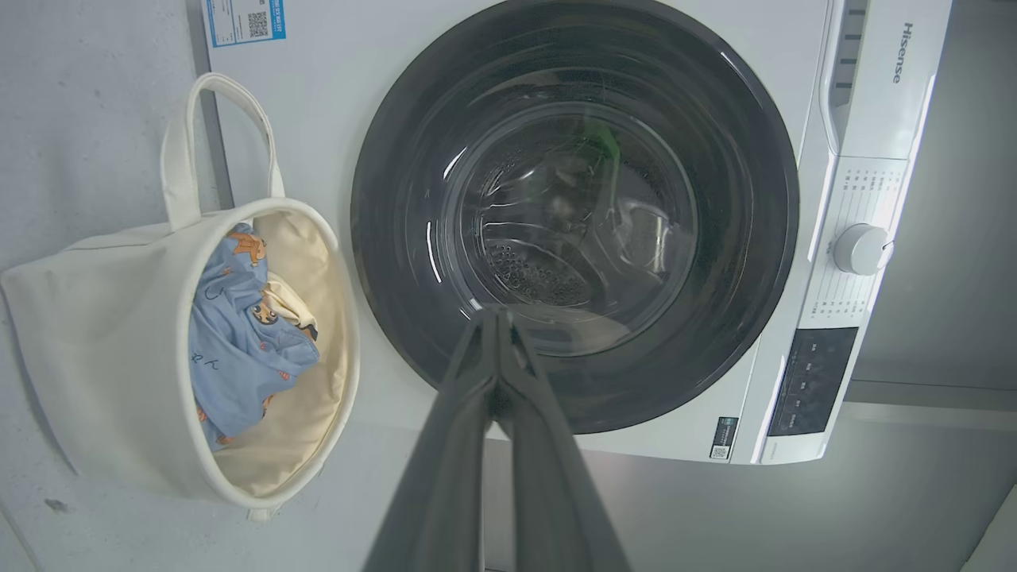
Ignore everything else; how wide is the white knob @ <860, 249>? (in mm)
Approx. 47 millimetres
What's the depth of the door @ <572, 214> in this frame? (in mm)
Approx. 483 millimetres
